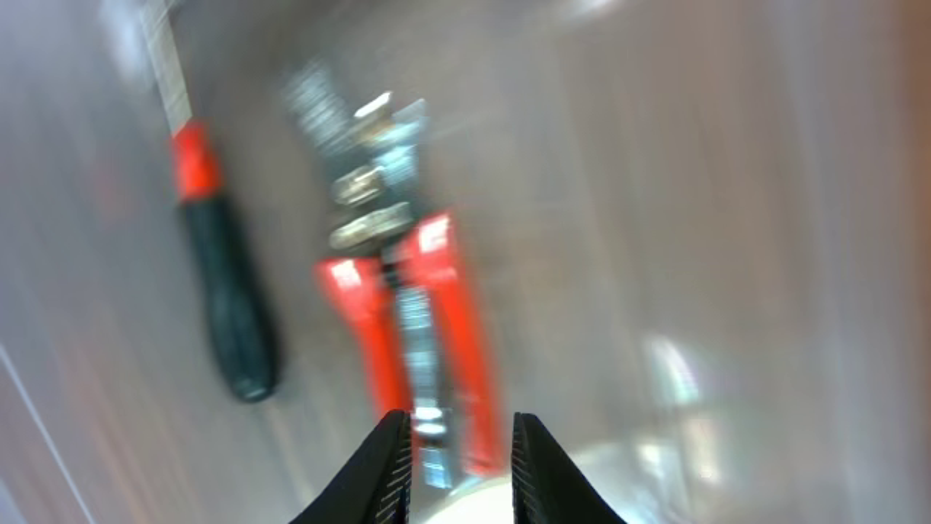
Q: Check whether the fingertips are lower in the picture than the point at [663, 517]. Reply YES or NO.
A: NO.
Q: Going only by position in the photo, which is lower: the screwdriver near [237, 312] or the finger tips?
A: In the photo, the finger tips appear lower than the screwdriver near [237, 312].
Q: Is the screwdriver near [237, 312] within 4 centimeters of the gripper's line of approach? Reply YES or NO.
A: NO
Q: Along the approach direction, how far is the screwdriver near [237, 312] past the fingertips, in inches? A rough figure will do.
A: Roughly 3 inches ahead of the tips.
